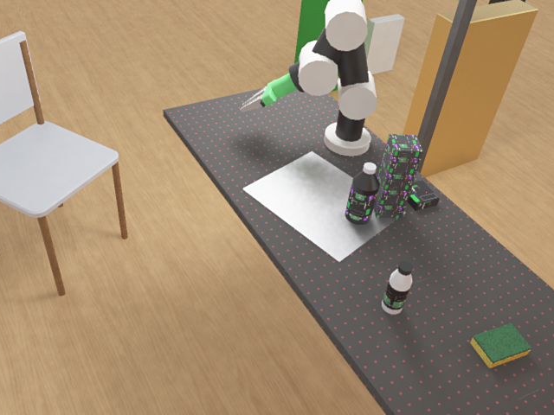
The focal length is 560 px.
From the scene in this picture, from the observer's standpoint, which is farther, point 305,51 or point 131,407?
point 131,407

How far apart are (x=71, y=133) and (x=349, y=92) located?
4.195ft

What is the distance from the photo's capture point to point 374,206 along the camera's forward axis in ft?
4.89

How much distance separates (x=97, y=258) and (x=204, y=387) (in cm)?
78.3

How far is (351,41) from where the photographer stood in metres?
1.44

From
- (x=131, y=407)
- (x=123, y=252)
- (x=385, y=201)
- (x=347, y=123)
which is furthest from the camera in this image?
(x=123, y=252)

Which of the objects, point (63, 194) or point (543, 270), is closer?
point (63, 194)

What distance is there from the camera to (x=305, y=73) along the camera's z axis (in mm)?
1484

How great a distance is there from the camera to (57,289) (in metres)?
2.22

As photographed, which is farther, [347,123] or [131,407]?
[131,407]

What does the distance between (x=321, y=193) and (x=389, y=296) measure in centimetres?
41.1

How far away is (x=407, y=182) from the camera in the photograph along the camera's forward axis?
1.40 metres

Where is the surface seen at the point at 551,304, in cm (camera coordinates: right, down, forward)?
(64.6, 22.9, 130.1)

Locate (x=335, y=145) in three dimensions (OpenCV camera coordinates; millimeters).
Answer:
(174, -184, 1658)

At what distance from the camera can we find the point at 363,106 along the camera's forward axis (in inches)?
61.56

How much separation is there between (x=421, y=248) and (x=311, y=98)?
0.73m

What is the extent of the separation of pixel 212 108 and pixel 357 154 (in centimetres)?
49.5

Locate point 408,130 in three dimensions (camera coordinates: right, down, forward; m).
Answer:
(0.672, -0.392, 2.847)

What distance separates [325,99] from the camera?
6.234 feet

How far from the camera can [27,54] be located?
6.914 feet

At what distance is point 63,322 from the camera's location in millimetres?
2154

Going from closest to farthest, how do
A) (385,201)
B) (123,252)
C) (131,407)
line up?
(385,201)
(131,407)
(123,252)

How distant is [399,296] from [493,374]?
24.5 centimetres
